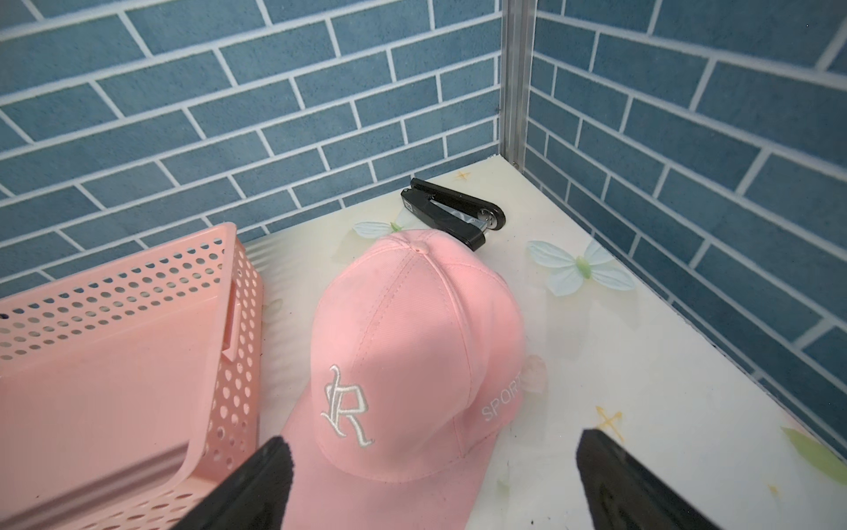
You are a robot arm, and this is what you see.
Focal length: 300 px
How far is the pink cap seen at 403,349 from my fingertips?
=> That's about 3.5 inches.
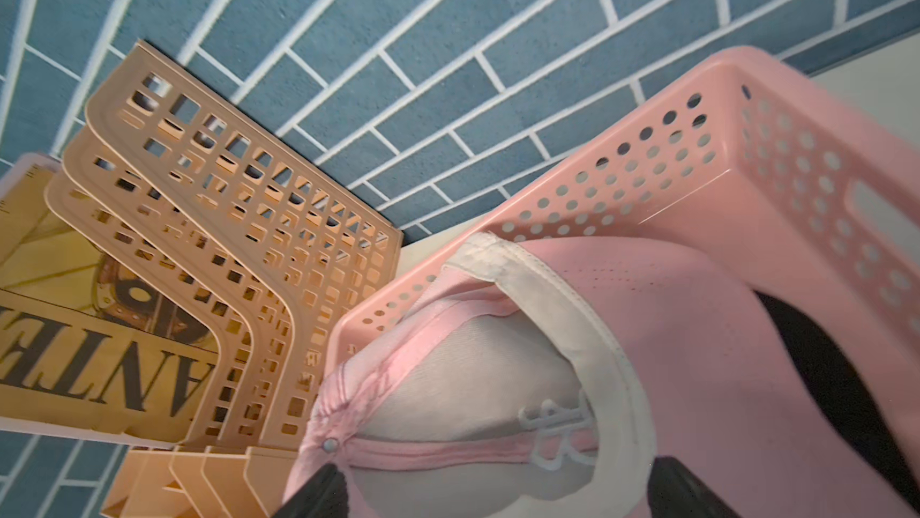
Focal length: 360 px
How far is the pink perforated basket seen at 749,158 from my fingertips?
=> That's about 9.8 inches.
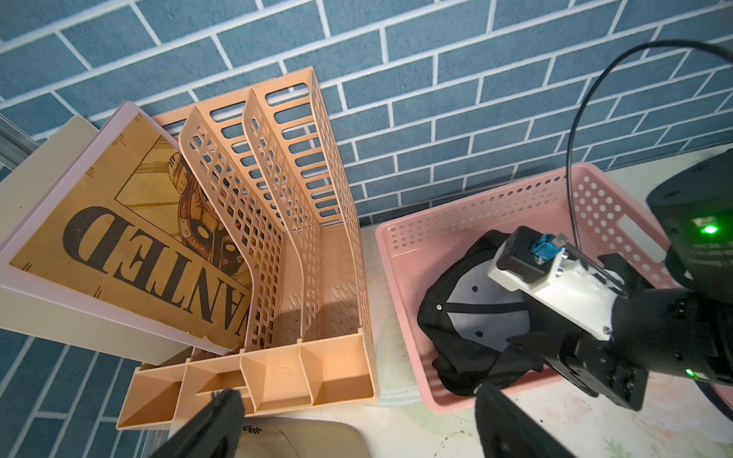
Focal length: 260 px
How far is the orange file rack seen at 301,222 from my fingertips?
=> That's about 13.6 inches.
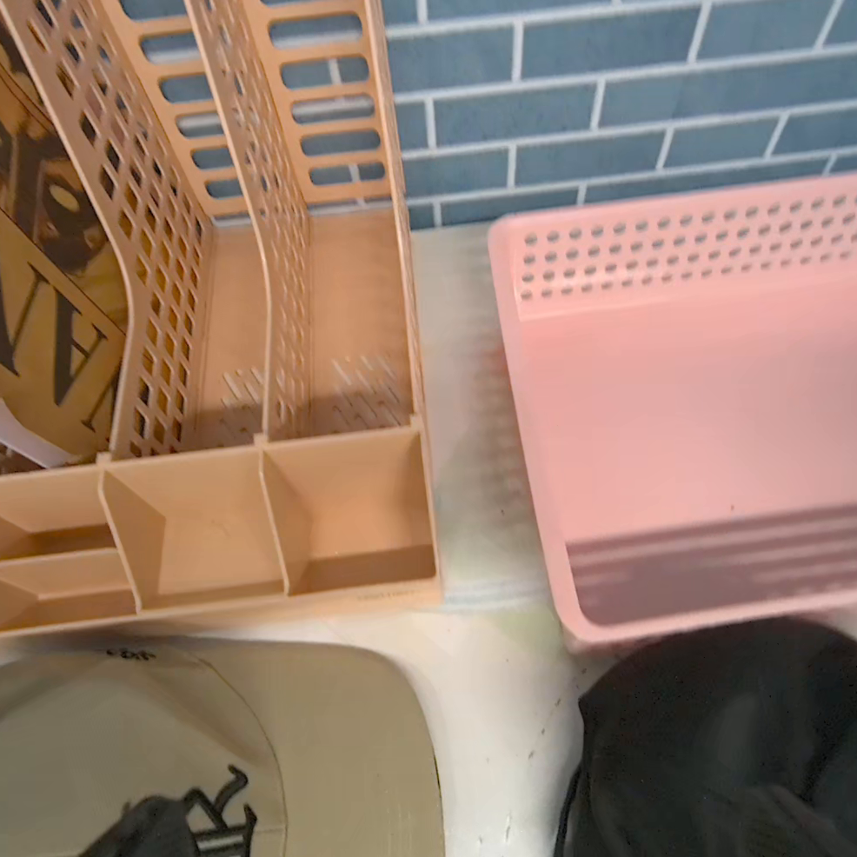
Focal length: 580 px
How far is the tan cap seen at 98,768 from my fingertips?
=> That's about 8.2 inches.
